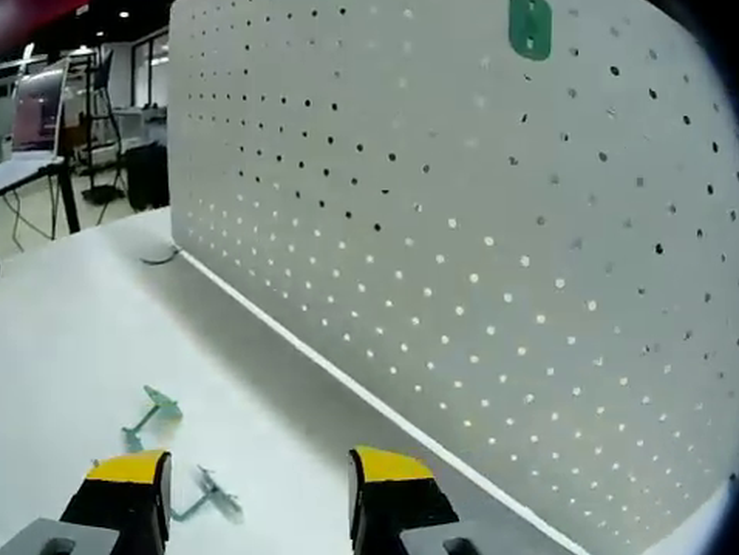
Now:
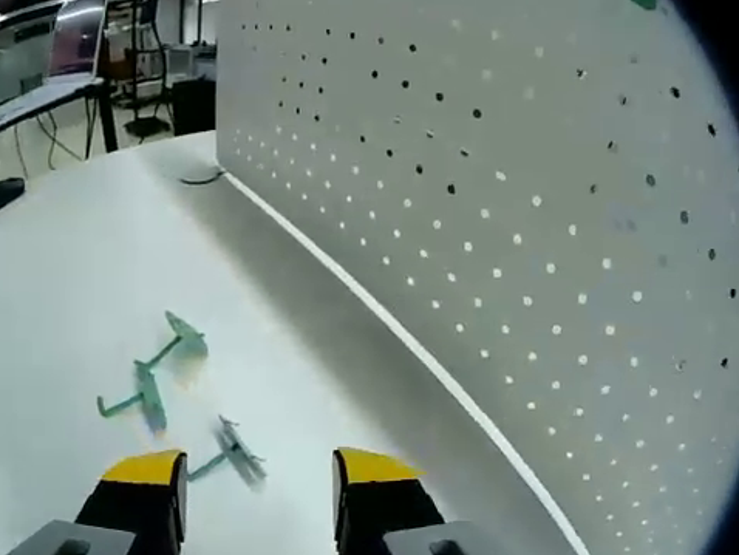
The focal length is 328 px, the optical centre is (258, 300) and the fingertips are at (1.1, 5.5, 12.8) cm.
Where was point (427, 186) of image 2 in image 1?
[384, 240]
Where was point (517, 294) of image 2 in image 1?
[480, 326]
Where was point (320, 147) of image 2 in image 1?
[275, 212]
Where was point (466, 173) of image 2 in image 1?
[416, 226]
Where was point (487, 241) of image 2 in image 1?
[446, 283]
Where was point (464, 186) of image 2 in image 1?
[415, 237]
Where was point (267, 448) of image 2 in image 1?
[242, 489]
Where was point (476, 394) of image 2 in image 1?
[440, 438]
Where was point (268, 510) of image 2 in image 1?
[249, 541]
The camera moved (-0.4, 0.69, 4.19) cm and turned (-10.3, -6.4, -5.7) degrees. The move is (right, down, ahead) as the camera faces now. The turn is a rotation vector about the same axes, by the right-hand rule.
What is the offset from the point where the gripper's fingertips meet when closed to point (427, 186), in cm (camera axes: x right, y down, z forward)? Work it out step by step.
Same point in image 1: (384, 240)
Lens distortion: too large to triangulate
Estimated depth ≈ 17.9 cm
Right of the camera ≈ 10.7 cm
Down from the camera ≈ -7.2 cm
Offset = (right, down, depth) − fingertips = (10.7, -7.2, 17.9) − (1.1, 5.5, 12.8) = (9.6, -12.7, 5.1) cm
Between the fingers? no
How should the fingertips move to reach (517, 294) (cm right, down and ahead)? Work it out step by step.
Same point in image 1: (480, 326)
Lens distortion: too large to triangulate
Estimated depth ≈ 14.7 cm
Right of the camera ≈ 15.1 cm
Down from the camera ≈ -0.3 cm
Offset = (right, down, depth) − fingertips = (15.1, -0.3, 14.7) − (1.1, 5.5, 12.8) = (14.0, -5.8, 1.9) cm
Between the fingers? no
